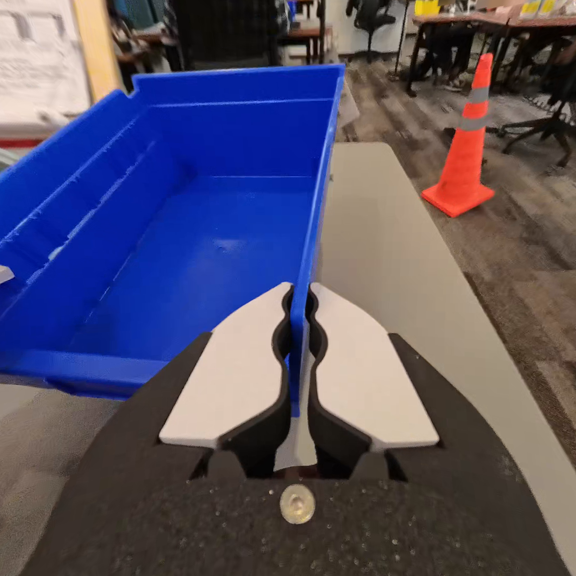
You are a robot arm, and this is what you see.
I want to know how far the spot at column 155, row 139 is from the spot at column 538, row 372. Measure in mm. About 1317 mm, straight-line.
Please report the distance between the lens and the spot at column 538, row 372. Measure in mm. I'd say 966 mm.
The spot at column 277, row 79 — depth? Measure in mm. 282 mm or so.
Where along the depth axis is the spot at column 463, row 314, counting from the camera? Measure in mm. 281 mm from the camera.
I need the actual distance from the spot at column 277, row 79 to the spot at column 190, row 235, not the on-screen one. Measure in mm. They're about 168 mm apart.
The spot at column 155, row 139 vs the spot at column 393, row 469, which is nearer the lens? The spot at column 393, row 469 sits closer.
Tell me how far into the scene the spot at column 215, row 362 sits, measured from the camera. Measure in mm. The camera is 83 mm from the spot at column 215, row 362.
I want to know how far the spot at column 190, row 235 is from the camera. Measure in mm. Close to 294 mm.
